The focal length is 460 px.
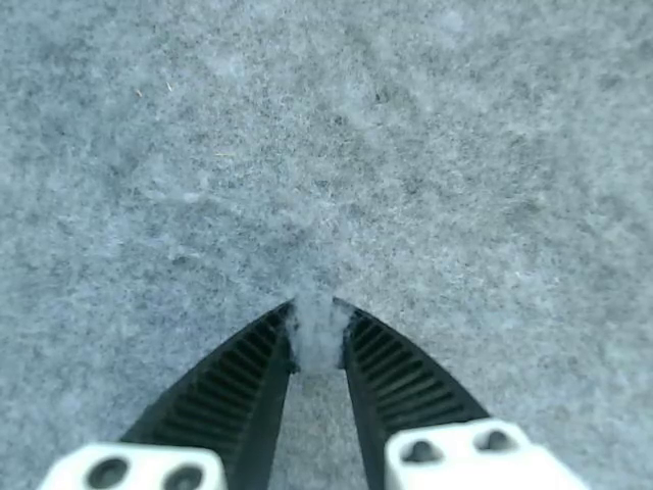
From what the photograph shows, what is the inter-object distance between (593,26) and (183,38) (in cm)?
11.7

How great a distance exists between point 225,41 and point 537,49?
8.9 centimetres

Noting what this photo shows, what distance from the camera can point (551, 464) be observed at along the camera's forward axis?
6.8 cm

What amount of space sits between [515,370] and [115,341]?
11.4 cm

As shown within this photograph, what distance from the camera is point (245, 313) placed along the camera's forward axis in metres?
0.133

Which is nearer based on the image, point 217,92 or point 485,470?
point 485,470

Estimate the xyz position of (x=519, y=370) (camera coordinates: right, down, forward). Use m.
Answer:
(0.054, 0.035, 0.128)

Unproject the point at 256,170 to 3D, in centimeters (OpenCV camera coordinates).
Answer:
(-2.0, -2.1, 13.4)

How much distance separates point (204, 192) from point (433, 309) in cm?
7.4

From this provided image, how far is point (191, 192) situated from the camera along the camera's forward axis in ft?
0.442

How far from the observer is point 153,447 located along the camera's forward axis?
0.074m

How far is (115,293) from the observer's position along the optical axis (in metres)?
0.135

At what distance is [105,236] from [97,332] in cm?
2.8

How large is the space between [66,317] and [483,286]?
12.1 centimetres

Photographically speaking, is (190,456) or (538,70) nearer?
(190,456)

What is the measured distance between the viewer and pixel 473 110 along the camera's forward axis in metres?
0.131

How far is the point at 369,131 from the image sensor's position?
132mm

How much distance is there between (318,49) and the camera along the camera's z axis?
13.3cm

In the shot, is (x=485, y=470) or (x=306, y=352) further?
(x=306, y=352)

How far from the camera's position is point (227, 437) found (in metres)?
0.083

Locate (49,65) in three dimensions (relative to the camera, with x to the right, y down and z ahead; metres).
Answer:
(-0.083, -0.053, 0.138)
